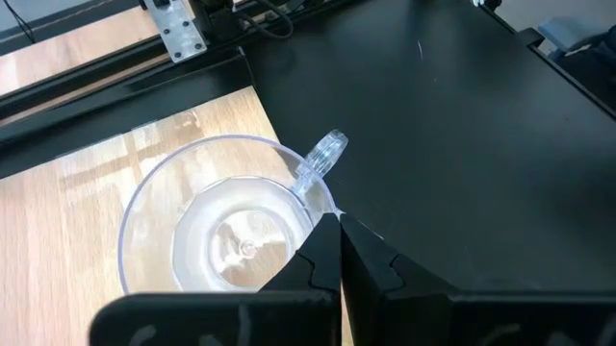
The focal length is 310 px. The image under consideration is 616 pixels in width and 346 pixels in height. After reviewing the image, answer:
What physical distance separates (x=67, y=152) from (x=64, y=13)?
7.402 feet

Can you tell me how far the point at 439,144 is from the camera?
37.5 cm

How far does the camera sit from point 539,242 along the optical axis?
1.039 feet

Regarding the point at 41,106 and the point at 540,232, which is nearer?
the point at 540,232

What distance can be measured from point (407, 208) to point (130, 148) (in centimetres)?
27.2

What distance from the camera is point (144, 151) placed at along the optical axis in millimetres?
229

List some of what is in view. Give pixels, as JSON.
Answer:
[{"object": "glass cup", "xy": [222, 231]}]

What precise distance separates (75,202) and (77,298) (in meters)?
0.07

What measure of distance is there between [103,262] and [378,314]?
0.20 metres

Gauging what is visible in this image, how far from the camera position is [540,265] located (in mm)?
306

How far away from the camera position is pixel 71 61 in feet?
1.54

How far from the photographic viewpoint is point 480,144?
0.37 meters

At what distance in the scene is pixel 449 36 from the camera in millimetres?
447

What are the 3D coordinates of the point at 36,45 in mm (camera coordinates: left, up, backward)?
(438, 209, -493)

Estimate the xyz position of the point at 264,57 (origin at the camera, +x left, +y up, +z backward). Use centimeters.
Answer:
(6.7, 17.3, -45.1)

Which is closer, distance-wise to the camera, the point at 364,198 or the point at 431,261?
the point at 431,261

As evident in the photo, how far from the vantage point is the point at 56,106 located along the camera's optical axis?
41.6cm

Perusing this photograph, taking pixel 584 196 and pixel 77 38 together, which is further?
pixel 77 38
